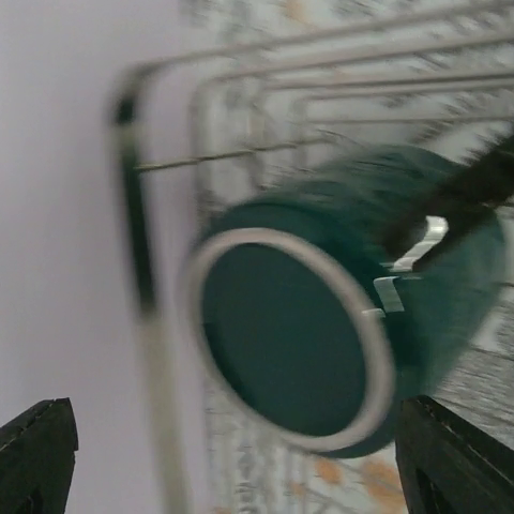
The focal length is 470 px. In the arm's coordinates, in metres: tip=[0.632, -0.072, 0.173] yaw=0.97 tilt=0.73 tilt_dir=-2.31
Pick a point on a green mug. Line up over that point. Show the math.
Green mug: pixel (347, 270)
Where the gripper would land: (331, 347)
Gap right in the picture ~ 0.004 m
Gap up in the picture ~ 0.023 m
Picture right, in the arm's axes = (cos(yaw), sin(yaw)) = (cos(0.97), sin(0.97)) = (0.565, 0.825)
Picture up, in the arm's axes = (-sin(yaw), cos(yaw)) = (-0.825, 0.565)
Move = gap right * picture right + gap up * picture up = 0.004 * (0.565, 0.825) + 0.023 * (-0.825, 0.565) = (-0.017, 0.016) m
Goal = tip + move = (0.632, -0.072) + (-0.017, 0.016) = (0.615, -0.056) m
Length of the move = sqrt((-0.017)**2 + 0.016**2) = 0.023 m
Lined up before moving (within 0.02 m)? 0.023 >= 0.02, so no
